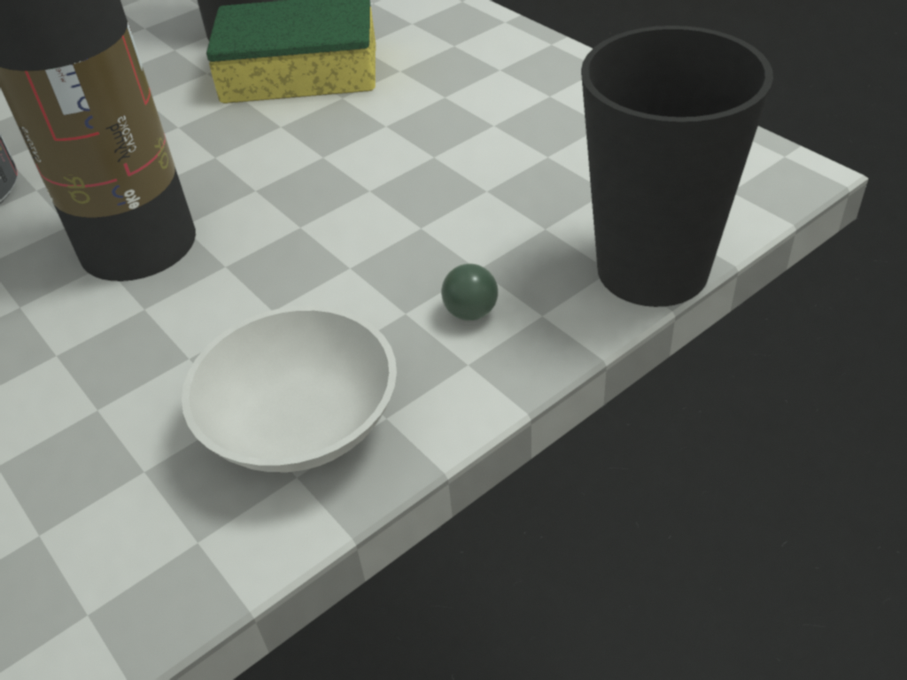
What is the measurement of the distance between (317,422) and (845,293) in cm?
127.4

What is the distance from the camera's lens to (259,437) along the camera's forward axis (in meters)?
0.38

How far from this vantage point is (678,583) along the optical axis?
3.708ft

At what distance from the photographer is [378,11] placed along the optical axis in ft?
2.14

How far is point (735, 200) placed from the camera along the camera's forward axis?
1.569ft

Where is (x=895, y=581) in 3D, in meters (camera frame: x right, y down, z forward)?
(0.525, 0.287, 1.115)

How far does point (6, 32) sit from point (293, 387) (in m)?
0.18

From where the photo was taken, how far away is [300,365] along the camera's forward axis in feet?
1.33

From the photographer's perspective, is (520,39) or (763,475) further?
(763,475)

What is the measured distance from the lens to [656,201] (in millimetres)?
378

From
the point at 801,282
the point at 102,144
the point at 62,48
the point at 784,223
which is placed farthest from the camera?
the point at 801,282

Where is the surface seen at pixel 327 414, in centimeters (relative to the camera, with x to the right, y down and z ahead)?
(-5.2, 3.1, 38.9)

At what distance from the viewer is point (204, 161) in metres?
0.53

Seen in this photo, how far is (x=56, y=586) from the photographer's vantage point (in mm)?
344

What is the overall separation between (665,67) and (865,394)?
41.49 inches

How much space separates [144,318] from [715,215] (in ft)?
0.87

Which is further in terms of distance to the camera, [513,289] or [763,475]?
[763,475]
